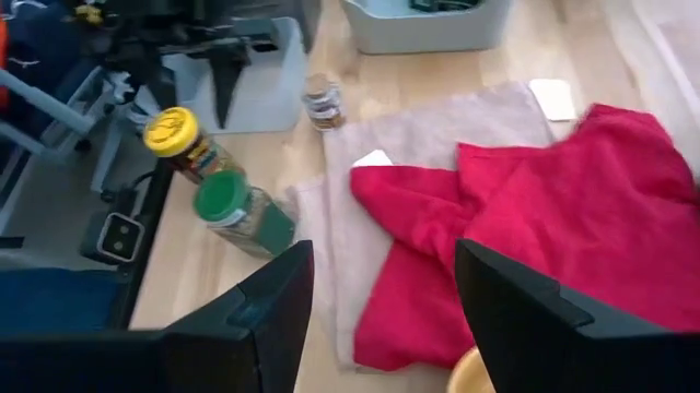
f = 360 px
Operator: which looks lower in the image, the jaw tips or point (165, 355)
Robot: point (165, 355)
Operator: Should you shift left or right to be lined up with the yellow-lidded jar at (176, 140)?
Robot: left
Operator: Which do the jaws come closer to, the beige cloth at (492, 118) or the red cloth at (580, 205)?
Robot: the red cloth
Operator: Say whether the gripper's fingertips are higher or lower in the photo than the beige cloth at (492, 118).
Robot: lower
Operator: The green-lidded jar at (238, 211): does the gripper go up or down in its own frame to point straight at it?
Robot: down
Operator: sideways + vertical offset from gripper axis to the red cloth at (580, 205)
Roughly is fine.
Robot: right: 18 cm, down: 6 cm
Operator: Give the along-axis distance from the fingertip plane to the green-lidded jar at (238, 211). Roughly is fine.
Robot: 15 cm
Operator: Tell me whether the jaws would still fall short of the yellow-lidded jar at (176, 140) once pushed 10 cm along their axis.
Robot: yes
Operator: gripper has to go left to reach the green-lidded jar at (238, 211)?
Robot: yes
